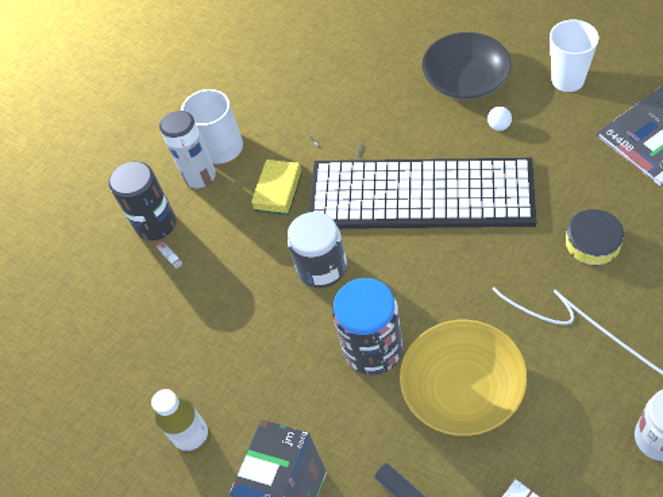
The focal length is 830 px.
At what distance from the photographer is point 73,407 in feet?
3.986

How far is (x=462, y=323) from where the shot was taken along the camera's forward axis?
1156 mm

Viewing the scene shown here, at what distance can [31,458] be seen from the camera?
1.181 m

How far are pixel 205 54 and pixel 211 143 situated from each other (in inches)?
10.54

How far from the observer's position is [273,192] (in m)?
1.345

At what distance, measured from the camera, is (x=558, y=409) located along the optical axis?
1106 mm

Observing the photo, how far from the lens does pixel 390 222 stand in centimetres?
129.9

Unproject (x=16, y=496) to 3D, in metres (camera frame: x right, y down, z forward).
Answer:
(-0.414, 0.330, 1.153)

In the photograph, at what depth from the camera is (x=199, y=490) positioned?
1.119 m

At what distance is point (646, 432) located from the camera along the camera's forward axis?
1.010 metres

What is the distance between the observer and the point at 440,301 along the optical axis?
122.5 centimetres

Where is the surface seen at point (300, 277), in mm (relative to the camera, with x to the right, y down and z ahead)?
(-45, 44, 1264)

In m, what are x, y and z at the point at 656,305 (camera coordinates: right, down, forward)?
(0.475, 0.083, 1.170)
